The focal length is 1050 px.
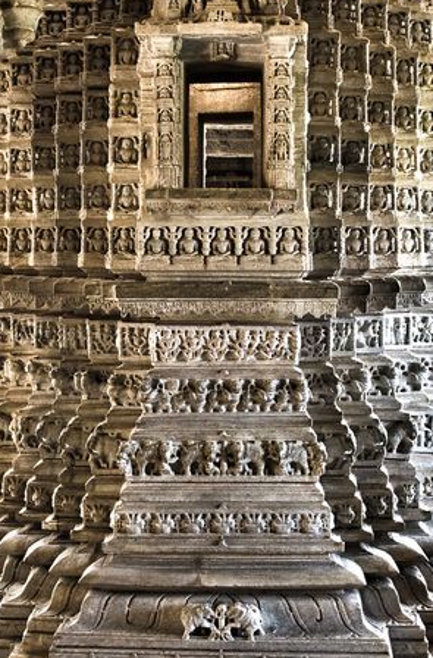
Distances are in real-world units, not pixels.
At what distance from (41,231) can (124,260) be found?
0.93 metres

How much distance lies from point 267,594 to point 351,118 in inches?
121

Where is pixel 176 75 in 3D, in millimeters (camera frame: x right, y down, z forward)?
(-226, -1441, 5930)

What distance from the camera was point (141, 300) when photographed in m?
5.85

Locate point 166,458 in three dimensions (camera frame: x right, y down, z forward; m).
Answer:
(-0.28, 0.72, 5.88)

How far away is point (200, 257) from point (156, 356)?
24.0 inches

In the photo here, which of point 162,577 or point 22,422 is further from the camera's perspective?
point 22,422

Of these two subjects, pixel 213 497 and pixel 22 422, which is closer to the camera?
pixel 213 497

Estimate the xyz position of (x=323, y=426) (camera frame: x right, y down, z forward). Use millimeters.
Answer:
(666, 605, 6539)

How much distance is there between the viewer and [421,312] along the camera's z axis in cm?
761

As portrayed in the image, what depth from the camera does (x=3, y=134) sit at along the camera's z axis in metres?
7.39

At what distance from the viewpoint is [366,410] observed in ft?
22.5

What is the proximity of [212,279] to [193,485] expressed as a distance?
1.15m

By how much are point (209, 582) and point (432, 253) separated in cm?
299

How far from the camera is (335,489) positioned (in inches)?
252

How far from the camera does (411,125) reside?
286 inches

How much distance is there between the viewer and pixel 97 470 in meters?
6.55

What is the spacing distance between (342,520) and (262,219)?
6.24 feet

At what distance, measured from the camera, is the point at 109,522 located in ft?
21.2

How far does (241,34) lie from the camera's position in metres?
5.83
